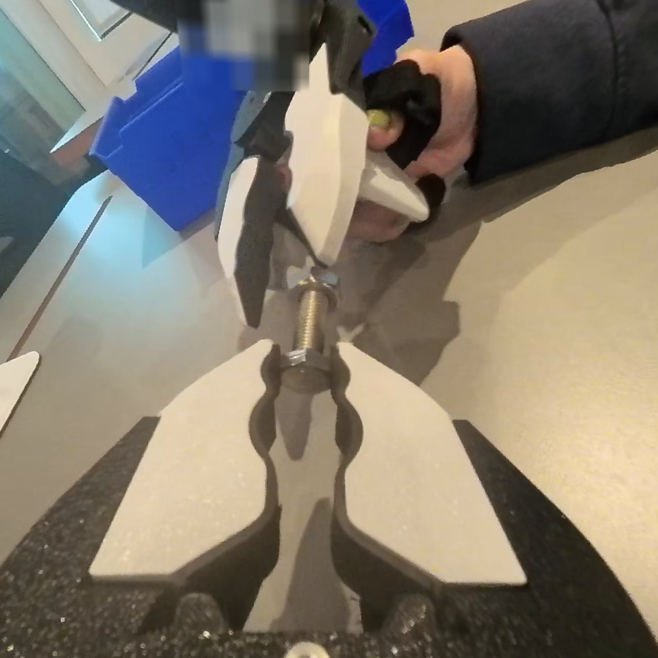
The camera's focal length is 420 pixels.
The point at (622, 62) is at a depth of 23.1 cm.
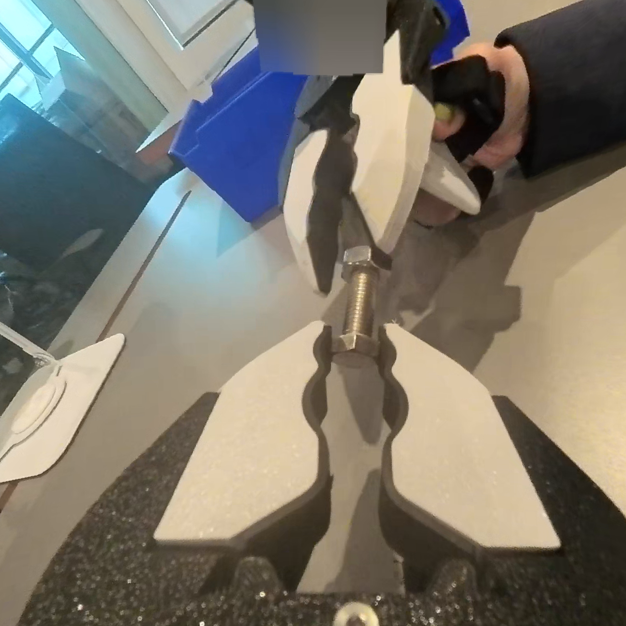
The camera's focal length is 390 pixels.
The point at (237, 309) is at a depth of 36.3 cm.
